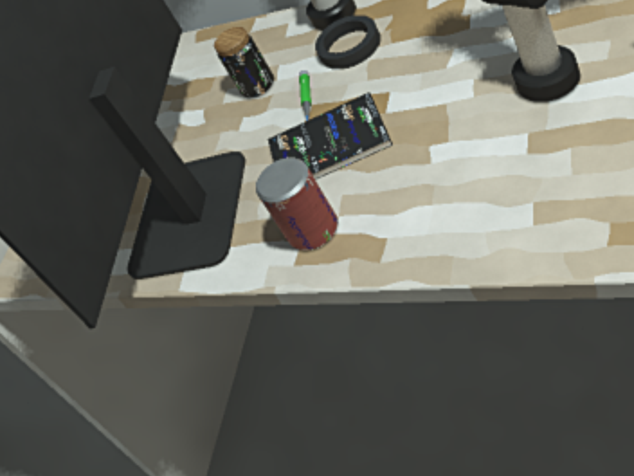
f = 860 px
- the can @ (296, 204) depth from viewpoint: 4 feet
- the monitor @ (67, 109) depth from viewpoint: 3 feet
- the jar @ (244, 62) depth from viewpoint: 4 feet
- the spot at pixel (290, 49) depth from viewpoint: 5 feet
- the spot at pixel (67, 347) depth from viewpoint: 5 feet
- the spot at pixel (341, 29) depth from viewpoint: 5 feet
